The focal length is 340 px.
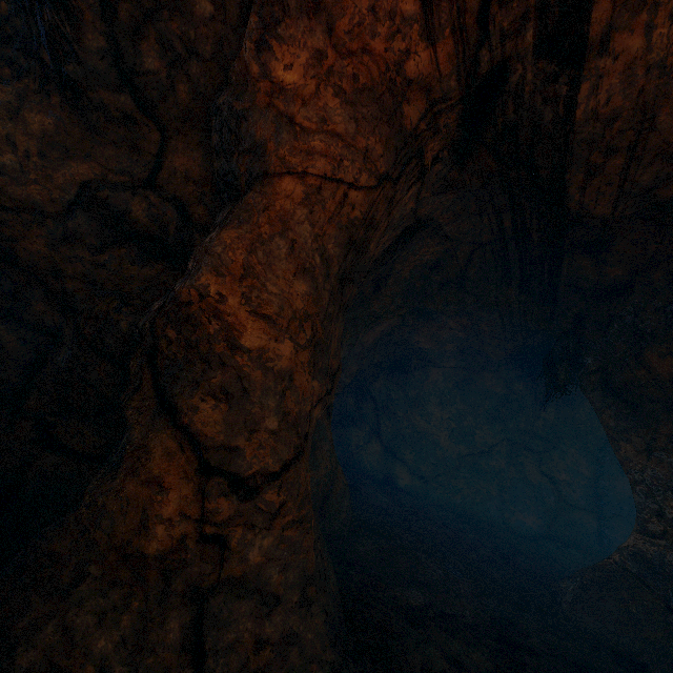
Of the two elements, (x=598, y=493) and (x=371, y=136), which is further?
(x=598, y=493)

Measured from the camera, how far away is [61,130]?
3244 mm

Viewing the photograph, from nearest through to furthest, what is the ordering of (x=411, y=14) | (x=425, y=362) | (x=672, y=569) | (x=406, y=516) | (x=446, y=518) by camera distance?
(x=411, y=14)
(x=672, y=569)
(x=406, y=516)
(x=446, y=518)
(x=425, y=362)

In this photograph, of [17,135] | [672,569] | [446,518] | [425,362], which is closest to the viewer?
[17,135]

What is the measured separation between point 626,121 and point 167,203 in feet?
13.5

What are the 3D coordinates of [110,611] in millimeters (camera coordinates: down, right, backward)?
(1619, -1328, -1981)

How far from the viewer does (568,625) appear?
4477 millimetres

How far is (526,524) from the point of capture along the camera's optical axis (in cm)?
971

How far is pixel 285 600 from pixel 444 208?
4.54 meters

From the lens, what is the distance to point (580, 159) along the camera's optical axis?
3.02 meters

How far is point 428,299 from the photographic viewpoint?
700 centimetres

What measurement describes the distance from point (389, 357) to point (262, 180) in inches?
306

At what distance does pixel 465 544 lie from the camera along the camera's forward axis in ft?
21.7

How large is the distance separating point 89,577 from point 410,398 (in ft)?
31.1

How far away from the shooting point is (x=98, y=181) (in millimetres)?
3410

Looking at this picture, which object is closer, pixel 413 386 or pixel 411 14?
pixel 411 14

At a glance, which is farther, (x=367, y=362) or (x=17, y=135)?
(x=367, y=362)

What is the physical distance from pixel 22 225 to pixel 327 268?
10.1ft

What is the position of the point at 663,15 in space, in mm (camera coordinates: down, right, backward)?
(-2211, 2248, -2316)

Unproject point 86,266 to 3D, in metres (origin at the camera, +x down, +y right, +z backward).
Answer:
(-0.74, -2.64, -3.55)

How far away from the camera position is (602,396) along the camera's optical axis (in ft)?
18.7

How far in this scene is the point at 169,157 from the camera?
3490mm

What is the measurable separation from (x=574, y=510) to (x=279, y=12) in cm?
1295
